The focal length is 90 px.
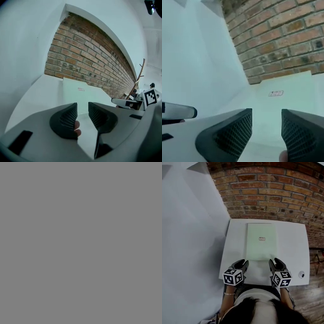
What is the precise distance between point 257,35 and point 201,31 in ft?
1.07

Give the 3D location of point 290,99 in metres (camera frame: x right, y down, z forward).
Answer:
(0.125, 0.056, 0.234)

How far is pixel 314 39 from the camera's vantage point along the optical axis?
30.6 centimetres

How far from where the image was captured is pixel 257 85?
23.67 inches

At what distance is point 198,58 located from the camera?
0.50 m

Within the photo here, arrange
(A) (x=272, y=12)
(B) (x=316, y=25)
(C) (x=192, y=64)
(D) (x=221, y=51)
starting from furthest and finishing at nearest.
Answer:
(D) (x=221, y=51)
(C) (x=192, y=64)
(A) (x=272, y=12)
(B) (x=316, y=25)

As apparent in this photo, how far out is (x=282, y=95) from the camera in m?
0.27

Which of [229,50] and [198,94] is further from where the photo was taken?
[229,50]

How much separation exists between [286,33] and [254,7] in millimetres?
238

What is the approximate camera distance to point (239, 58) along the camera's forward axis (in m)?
0.64

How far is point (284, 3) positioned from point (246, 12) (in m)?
0.23

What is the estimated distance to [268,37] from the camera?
449mm

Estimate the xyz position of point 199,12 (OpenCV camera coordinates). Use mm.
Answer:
(-290, -396, 484)

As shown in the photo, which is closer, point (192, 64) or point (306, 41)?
point (306, 41)

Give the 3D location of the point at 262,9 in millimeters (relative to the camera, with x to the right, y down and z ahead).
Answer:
(84, -377, 395)

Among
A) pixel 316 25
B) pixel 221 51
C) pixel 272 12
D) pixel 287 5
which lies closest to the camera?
pixel 316 25

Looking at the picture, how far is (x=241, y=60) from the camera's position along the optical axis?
0.64m

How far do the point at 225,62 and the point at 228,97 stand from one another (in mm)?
215

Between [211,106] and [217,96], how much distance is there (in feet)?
0.20

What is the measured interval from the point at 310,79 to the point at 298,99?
9.5cm

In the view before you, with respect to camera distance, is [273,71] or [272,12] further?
[273,71]

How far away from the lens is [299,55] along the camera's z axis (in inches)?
15.26

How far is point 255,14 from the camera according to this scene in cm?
43.3
